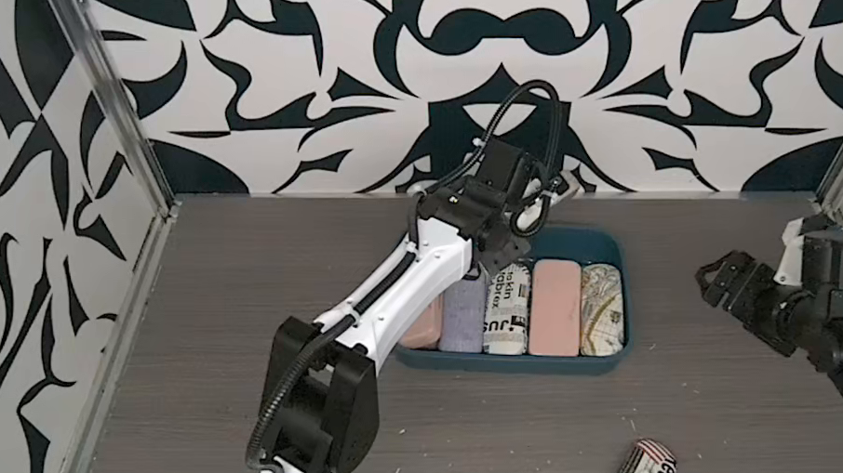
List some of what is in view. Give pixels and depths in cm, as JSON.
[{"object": "map print glasses case", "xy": [602, 291], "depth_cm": 101.5}, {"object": "text print glasses case", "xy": [505, 320], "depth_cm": 98.4}]
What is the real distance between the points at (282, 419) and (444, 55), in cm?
65.4
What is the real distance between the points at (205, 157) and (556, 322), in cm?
66.4
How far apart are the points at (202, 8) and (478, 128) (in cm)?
45.0
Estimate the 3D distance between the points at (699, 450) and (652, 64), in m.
0.576
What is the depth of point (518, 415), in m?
0.970
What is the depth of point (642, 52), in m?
1.065
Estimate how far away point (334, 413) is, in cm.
58.6
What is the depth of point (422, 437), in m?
0.955
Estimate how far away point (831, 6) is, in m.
1.004
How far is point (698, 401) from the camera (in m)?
0.992
